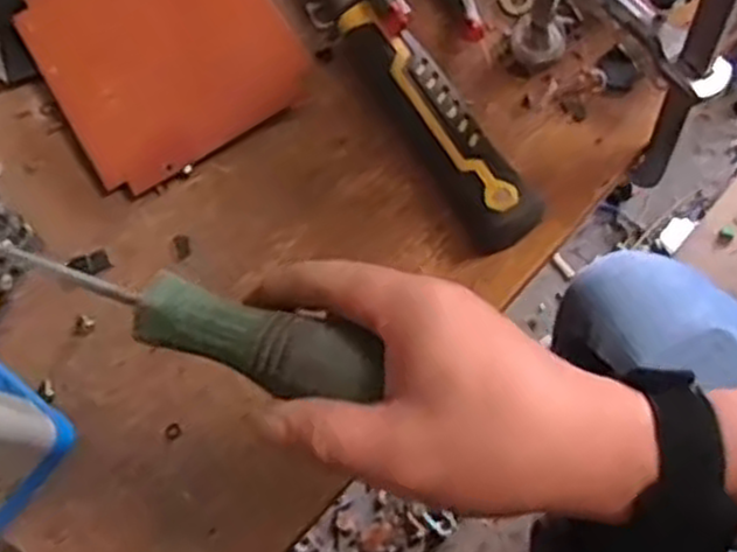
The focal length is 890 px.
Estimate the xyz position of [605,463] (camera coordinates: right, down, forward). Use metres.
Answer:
(0.074, 0.059, 0.270)

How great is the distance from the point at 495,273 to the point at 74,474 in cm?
22.5

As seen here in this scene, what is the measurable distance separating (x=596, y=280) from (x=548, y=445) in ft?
1.389

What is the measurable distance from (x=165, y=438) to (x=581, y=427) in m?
0.232

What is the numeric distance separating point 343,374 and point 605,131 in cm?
23.8

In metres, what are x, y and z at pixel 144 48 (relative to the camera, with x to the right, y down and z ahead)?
(-0.118, -0.121, 0.496)

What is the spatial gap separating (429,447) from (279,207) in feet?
0.757

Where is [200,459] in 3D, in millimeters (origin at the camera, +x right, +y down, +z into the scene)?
(-79, 87, 431)

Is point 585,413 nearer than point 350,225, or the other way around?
point 585,413

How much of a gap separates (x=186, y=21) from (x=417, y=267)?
0.613 feet

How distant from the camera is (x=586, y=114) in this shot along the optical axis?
0.468 m

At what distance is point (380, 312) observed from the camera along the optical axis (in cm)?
29.6

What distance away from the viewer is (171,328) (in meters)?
0.322

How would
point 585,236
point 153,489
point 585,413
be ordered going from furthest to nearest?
point 585,236 → point 153,489 → point 585,413

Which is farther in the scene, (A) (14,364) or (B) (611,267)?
(B) (611,267)

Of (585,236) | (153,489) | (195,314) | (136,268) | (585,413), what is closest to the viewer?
(585,413)

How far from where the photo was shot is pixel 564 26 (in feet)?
1.580

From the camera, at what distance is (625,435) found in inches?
10.74

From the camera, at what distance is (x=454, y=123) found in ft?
1.477

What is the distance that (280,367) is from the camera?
0.307 metres

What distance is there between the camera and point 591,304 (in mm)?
656

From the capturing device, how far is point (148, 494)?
1.404 ft
